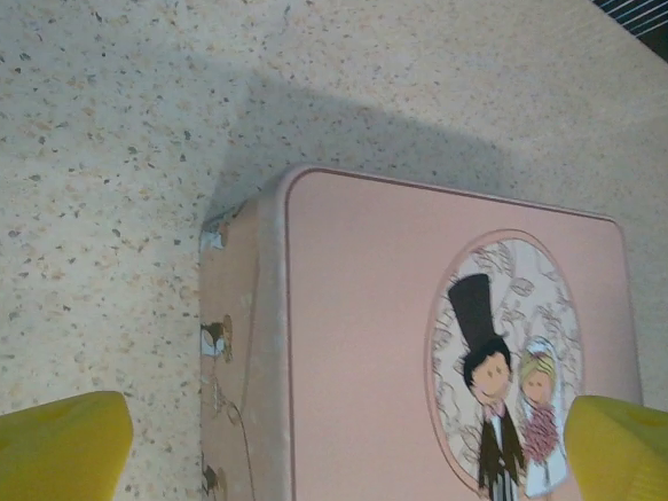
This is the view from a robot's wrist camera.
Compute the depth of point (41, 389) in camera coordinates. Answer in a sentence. The camera sees point (41, 389) at a depth of 17.0 centimeters.
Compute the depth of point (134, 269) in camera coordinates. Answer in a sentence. The camera sees point (134, 269) at a depth of 19.4 centimeters.
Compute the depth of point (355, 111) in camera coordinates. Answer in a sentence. The camera sees point (355, 111) at a depth of 27.7 centimeters.
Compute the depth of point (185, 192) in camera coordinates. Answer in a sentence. The camera sees point (185, 192) at a depth of 21.1 centimeters.
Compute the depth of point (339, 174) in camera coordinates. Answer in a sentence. The camera sees point (339, 174) at a depth of 15.6 centimeters.
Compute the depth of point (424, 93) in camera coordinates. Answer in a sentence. The camera sees point (424, 93) at a depth of 31.5 centimeters.
